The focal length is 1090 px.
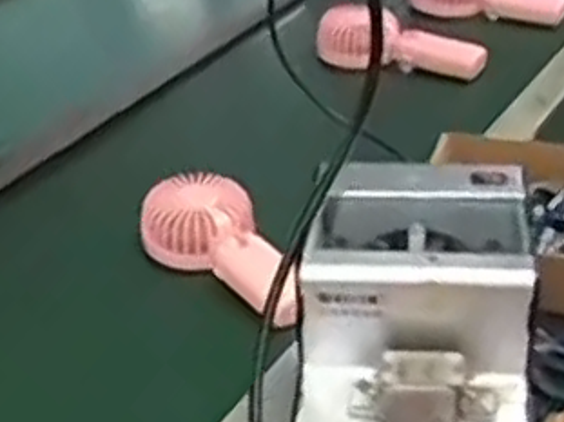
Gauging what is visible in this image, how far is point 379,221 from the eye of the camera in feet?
2.09

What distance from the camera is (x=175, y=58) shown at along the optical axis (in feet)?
5.75

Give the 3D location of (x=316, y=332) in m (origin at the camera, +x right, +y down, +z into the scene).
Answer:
(0.018, 0.065, 0.582)

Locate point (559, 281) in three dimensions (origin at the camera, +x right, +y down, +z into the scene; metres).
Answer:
(0.187, 0.048, 0.735)

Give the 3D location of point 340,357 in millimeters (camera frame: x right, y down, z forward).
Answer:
(31, 79, 585)

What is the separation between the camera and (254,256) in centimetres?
80.3

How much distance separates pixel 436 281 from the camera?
1.838 feet

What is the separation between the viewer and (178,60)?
1760 mm

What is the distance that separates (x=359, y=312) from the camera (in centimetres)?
57.2

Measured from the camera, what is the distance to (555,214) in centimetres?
80.7

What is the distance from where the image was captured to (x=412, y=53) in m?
1.10

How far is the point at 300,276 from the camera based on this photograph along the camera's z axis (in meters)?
0.57

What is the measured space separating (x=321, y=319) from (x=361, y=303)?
0.02m
